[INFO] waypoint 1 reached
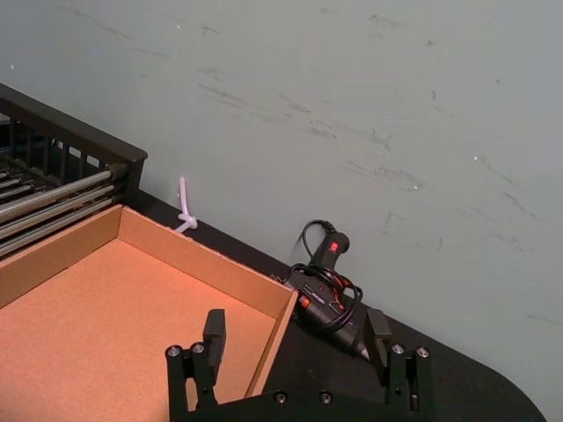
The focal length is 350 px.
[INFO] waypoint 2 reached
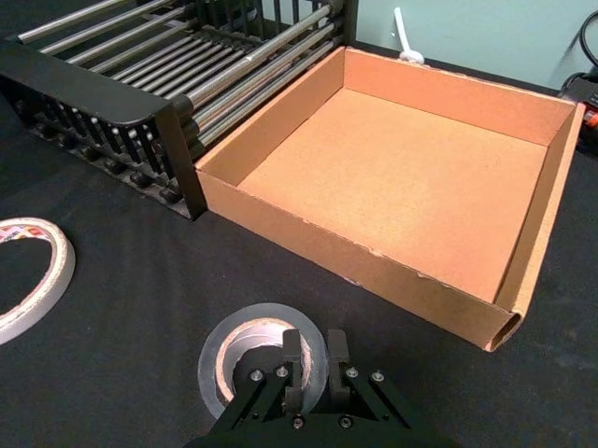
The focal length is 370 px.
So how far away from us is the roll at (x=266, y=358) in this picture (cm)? approximately 19.0 centimetres
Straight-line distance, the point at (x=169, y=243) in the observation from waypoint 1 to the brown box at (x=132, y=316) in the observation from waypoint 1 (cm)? approximately 8.6 centimetres
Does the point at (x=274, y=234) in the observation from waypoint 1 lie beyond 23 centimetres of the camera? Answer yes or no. yes
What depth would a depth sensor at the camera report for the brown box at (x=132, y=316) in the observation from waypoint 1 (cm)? approximately 29.1 centimetres
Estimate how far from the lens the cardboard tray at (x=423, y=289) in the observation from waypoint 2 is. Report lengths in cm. approximately 18.7 centimetres
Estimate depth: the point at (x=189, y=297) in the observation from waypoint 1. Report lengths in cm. approximately 33.5 centimetres
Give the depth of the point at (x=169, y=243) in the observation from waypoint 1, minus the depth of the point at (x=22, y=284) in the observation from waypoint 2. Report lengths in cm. 12.5 centimetres
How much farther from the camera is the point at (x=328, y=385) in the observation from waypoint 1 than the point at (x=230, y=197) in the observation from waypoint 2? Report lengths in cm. 6.6 centimetres
